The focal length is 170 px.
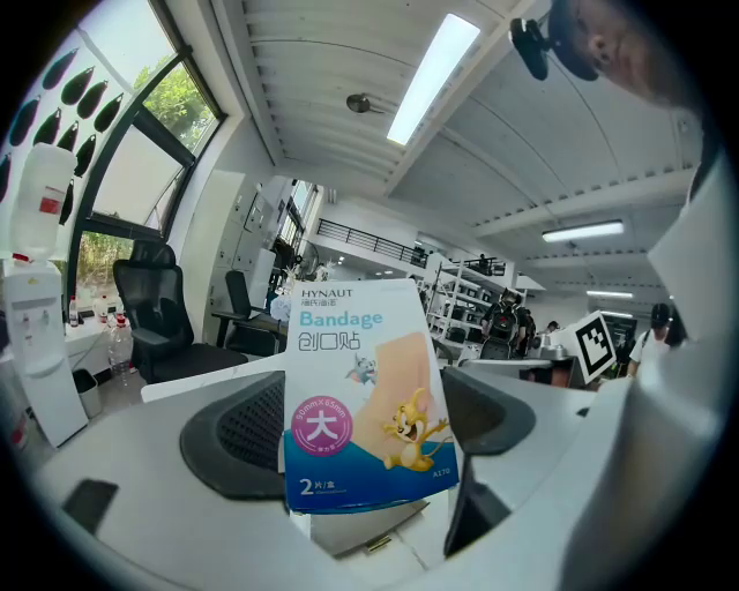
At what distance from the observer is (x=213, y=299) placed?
132.2 cm

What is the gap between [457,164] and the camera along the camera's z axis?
173.2 centimetres

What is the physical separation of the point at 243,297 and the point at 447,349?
261.8 cm

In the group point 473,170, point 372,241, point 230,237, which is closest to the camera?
point 230,237

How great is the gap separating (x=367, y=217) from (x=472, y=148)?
3929 mm

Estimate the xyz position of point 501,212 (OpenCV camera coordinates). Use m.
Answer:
(2.217, -1.294, 2.314)

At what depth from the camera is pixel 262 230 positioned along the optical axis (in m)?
1.993

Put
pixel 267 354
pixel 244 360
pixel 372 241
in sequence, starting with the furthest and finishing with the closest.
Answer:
pixel 372 241
pixel 267 354
pixel 244 360

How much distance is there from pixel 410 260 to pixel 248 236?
14.738ft

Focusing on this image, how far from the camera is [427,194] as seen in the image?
256.1cm

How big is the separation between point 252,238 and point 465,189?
9.678 ft

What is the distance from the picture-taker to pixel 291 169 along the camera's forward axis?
244.6cm

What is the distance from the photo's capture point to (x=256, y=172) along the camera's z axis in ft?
6.390

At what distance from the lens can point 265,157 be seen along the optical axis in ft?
6.457

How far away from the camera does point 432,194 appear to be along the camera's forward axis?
2525 mm

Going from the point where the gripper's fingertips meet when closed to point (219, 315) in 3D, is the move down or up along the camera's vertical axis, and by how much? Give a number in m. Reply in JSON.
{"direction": "down", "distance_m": 0.105}

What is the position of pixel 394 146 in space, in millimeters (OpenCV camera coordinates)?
(338, -1804, 1780)

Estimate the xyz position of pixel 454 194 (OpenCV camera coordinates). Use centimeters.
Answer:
(135.7, -150.9, 234.6)

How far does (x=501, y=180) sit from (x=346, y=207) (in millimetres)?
4296

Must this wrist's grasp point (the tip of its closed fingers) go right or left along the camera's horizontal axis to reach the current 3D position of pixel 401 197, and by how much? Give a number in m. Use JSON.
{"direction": "right", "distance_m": 0.583}

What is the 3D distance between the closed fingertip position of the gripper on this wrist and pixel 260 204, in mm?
2293

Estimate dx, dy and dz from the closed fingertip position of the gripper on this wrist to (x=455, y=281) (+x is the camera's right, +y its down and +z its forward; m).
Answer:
(1.398, -0.217, 2.487)

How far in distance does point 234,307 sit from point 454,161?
107.74 inches

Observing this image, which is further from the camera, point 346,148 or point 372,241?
point 372,241

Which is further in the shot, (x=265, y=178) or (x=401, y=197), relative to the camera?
(x=401, y=197)

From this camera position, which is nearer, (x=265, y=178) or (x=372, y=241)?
(x=265, y=178)

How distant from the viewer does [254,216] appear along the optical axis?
1.687 m
